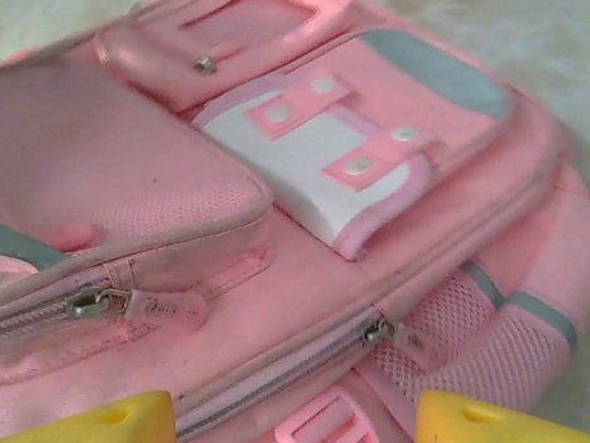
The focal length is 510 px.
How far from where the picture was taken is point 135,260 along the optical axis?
15.8 cm

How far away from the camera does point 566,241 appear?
0.830 ft

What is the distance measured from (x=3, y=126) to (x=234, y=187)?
12.7cm

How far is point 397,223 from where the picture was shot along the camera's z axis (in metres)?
0.23

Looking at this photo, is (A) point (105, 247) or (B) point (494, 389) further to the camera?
(B) point (494, 389)

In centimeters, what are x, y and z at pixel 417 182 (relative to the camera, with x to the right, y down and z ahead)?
(5.7, -1.8, 23.3)

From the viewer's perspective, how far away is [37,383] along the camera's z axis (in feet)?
0.50

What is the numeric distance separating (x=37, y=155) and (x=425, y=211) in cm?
18.1

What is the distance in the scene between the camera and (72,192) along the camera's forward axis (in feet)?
0.69

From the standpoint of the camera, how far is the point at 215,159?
0.730 ft

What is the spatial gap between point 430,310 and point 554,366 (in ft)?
0.20

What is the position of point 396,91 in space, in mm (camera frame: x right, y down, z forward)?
(55, -70, 274)

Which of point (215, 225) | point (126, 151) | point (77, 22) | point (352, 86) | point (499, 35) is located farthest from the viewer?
point (77, 22)

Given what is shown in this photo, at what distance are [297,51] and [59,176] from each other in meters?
0.16

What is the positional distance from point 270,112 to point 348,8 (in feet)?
0.35

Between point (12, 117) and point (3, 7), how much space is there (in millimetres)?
382

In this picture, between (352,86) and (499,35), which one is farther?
(499,35)

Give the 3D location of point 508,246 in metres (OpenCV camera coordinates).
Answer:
(0.106, 0.012, 0.249)

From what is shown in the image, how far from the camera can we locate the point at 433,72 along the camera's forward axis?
28.5 cm

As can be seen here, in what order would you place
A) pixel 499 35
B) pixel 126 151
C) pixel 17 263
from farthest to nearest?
1. pixel 499 35
2. pixel 126 151
3. pixel 17 263

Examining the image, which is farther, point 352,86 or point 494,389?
point 352,86

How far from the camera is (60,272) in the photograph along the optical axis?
5.62 inches

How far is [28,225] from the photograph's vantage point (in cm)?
19.6
